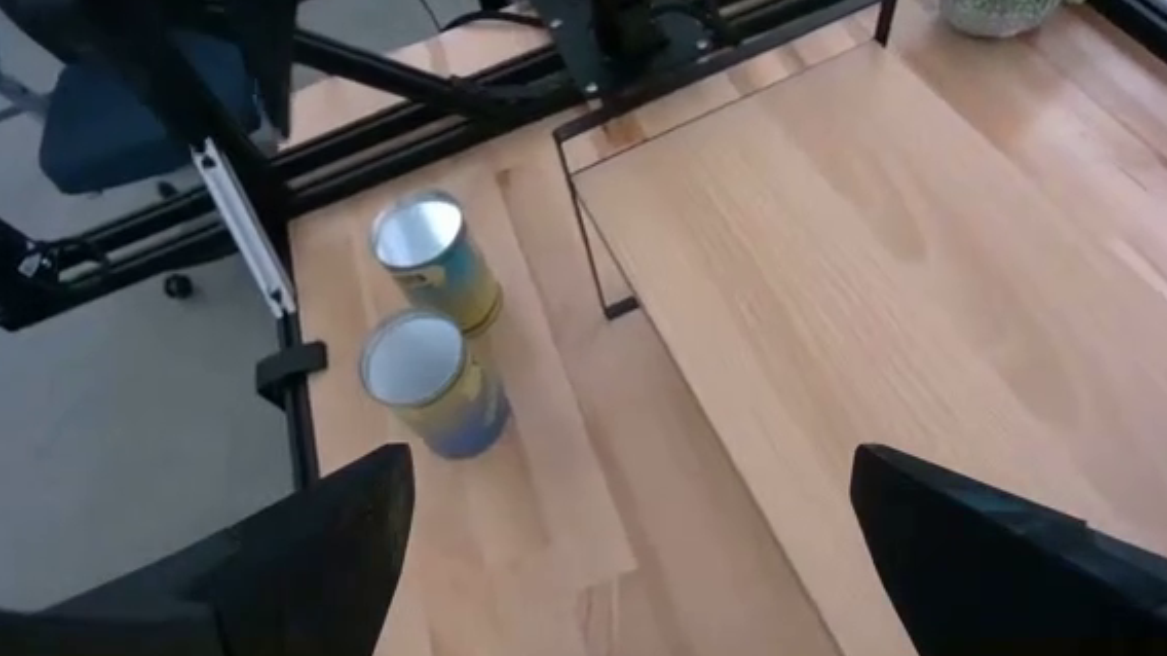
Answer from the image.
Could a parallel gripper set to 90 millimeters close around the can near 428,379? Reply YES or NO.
YES
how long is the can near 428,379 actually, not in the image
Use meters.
0.110 meters
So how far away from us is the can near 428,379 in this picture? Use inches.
15.5 inches
